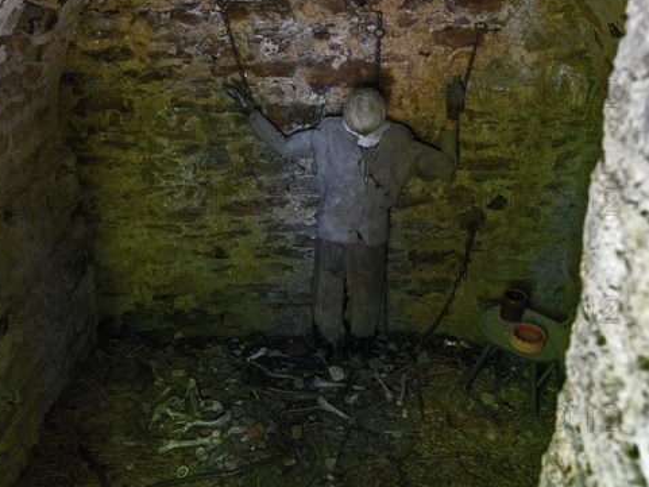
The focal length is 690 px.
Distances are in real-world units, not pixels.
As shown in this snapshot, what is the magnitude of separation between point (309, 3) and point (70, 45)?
1.23m

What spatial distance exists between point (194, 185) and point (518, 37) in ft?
6.20

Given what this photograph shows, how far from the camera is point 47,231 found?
3.53 m

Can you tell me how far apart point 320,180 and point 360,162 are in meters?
0.26

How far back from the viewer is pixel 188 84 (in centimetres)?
363

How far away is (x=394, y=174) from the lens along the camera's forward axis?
363 centimetres

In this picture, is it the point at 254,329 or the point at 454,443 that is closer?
the point at 454,443

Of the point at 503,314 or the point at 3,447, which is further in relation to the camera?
the point at 503,314

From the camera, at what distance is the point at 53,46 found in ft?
10.6

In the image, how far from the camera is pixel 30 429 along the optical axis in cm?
344

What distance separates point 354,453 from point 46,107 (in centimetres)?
236

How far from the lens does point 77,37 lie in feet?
11.3

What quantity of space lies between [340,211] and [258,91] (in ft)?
2.53

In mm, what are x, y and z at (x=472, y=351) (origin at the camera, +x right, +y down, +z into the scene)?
(911, 663, 4313)

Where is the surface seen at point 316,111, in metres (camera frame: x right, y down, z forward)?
(-0.04, -0.71, 3.70)

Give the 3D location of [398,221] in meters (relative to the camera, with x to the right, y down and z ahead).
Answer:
(0.43, -0.12, 4.01)

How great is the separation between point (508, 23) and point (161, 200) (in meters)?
2.08

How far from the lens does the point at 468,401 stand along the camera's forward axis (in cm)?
393

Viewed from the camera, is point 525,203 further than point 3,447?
Yes

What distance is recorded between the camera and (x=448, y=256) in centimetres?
413

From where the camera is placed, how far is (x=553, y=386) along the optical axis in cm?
402
